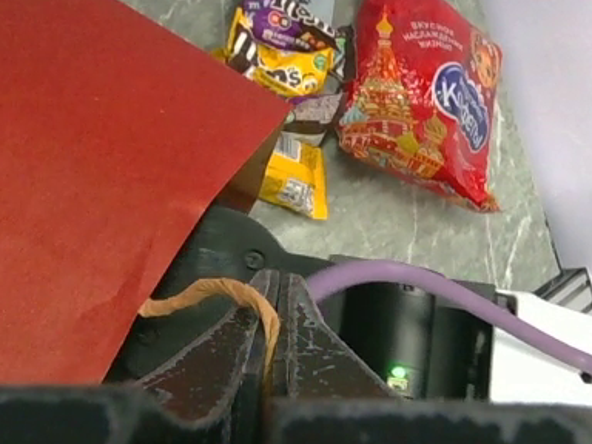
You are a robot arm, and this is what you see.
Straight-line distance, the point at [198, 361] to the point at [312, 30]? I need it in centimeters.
Just about 46.8 cm.
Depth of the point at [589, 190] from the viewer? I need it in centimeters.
The camera is 76.5 cm from the point at [589, 190].
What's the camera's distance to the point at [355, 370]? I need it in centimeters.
Its depth is about 8.8 cm.
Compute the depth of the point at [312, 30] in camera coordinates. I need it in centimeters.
52.1 cm, roughly.
